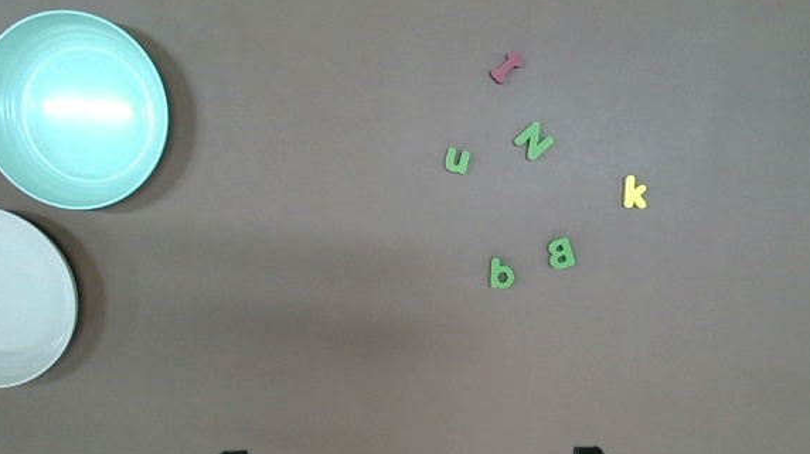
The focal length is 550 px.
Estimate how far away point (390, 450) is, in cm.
61.7
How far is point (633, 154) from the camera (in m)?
0.570
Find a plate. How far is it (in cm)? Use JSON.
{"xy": [80, 95], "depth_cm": 57.3}
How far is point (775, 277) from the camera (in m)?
0.581
